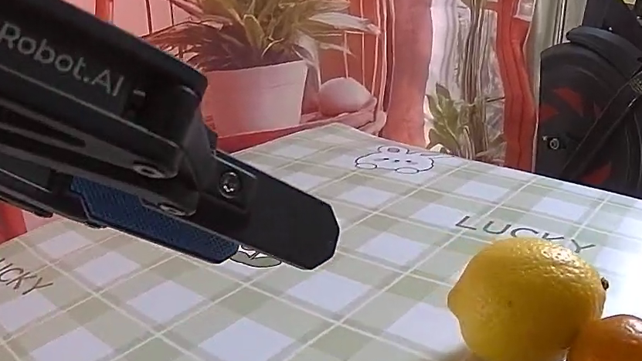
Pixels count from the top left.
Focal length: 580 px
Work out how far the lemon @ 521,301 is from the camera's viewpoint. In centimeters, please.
Approximately 20 cm.

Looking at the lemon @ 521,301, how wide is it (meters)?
Approximately 0.05 m.

